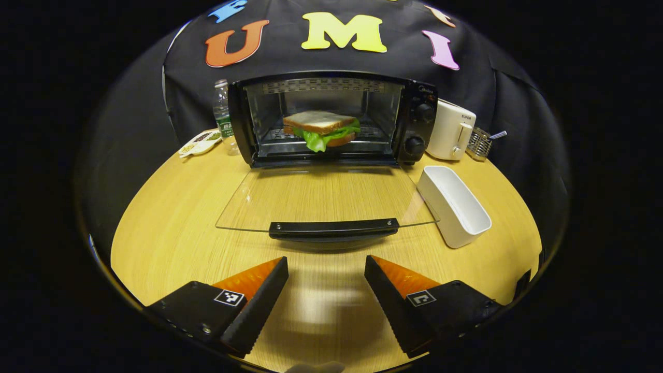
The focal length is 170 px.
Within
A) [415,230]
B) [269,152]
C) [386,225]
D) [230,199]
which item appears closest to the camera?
[386,225]

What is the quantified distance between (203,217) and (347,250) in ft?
0.749

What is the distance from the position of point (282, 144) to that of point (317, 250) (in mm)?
215

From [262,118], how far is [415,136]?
280 mm

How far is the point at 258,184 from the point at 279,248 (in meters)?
0.140

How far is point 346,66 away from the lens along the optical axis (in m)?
0.172

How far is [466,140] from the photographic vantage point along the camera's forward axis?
0.267 m

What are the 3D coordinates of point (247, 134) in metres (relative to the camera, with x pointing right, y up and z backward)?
(-0.139, 0.110, -0.241)

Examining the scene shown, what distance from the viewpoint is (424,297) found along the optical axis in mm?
62

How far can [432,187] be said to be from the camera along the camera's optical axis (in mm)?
197

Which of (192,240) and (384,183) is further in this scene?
(384,183)

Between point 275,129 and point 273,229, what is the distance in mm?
259

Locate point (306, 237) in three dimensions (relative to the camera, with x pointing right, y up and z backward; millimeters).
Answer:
(-24, -54, -162)

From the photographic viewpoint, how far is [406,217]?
0.688ft

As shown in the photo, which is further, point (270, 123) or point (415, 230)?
point (270, 123)

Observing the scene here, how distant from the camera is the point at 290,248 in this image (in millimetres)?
180

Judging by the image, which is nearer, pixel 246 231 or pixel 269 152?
pixel 246 231

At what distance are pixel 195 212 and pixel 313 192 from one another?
0.213 meters

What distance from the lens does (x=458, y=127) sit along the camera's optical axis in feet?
0.815

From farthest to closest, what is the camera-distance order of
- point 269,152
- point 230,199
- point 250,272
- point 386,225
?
point 269,152
point 230,199
point 386,225
point 250,272

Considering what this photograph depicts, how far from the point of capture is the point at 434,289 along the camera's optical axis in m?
0.066

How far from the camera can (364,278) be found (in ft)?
0.493

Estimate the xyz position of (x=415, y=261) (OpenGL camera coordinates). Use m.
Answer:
(0.101, -0.094, -0.159)
